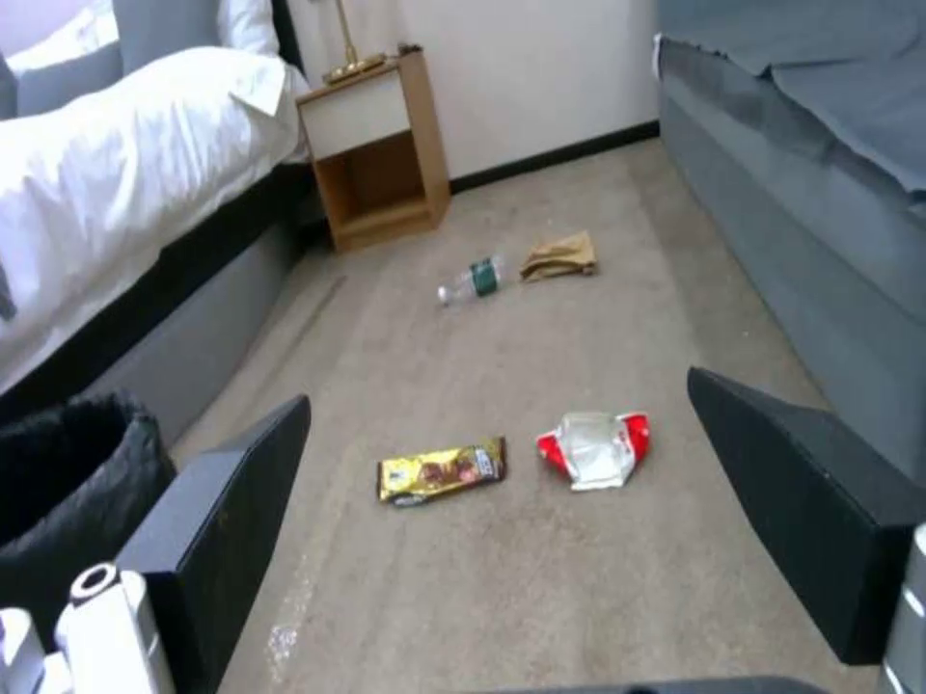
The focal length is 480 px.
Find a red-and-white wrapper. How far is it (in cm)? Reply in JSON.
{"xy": [596, 446], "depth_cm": 66.2}
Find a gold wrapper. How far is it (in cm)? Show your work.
Pixel: (410, 480)
Endpoints: (377, 487), (505, 461)
Size in pixels = √((505 − 377)² + (487 − 461)²) = 131 px
Actual size ≈ 20.3 cm
Depth = focal length × actual size / size in pixels = 480 × 20.3 / 131 = 74.4 cm
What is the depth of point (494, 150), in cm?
188.9
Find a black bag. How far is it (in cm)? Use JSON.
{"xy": [72, 461], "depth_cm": 56.2}
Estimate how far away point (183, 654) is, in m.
0.072
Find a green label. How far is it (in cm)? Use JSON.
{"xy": [483, 273], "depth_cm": 116.9}
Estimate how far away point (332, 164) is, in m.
1.779
